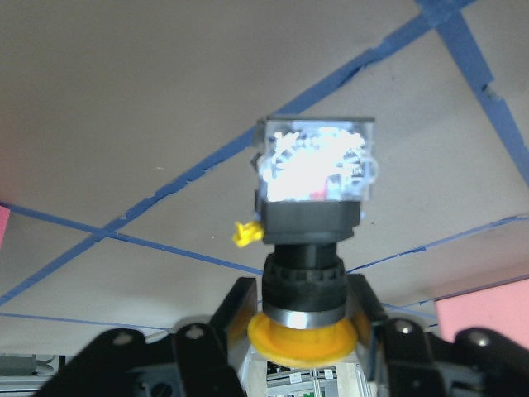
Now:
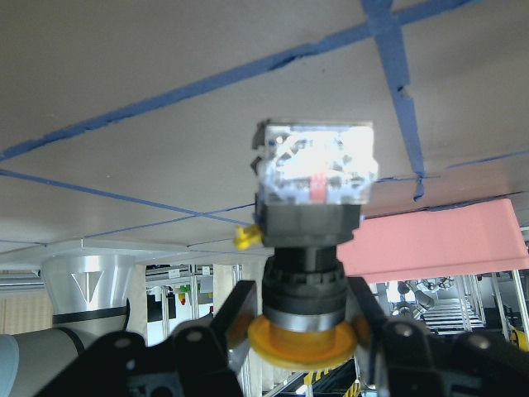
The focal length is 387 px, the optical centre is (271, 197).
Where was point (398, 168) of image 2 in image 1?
[519, 201]
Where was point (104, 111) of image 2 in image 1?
[201, 158]
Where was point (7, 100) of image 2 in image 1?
[125, 156]
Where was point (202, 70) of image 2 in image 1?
[277, 98]
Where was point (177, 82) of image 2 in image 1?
[257, 115]
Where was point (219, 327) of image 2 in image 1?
on the gripper
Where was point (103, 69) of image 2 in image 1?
[194, 111]
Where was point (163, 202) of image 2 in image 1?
hidden
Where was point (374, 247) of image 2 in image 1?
[517, 318]
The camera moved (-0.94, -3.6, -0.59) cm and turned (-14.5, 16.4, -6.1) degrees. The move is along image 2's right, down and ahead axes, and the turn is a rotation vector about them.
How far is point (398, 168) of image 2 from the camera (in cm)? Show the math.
Same point in image 1: (519, 201)
Lens distortion: small
With the camera's turn undone = (519, 201) rotated by (14.5, -16.4, 6.1) degrees = (390, 125)
Parallax in y = 125 - 168 = -43 px
Pixels from centre = 125 - 197 = -72 px
Depth = (focal length · move down - pixels from centre · move ahead) / parallax = (387 · (-3.6) - (-72) · (-0.59)) / (-43) = (-1393.2 - 42.48) / (-43) = -1435.68 / (-43) = 33.4 cm
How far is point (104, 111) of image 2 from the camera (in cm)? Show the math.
Same point in image 1: (201, 158)
Lens distortion: small
With the camera's turn undone = (201, 158) rotated by (14.5, -16.4, 6.1) degrees = (78, 29)
Parallax in y = 29 - 111 = -82 px
Pixels from centre = 29 - 197 = -168 px
Depth = (focal length · move down - pixels from centre · move ahead) / parallax = (387 · (-3.6) - (-168) · (-0.59)) / (-82) = (-1393.2 - 99.12) / (-82) = -1492.32 / (-82) = 18.2 cm
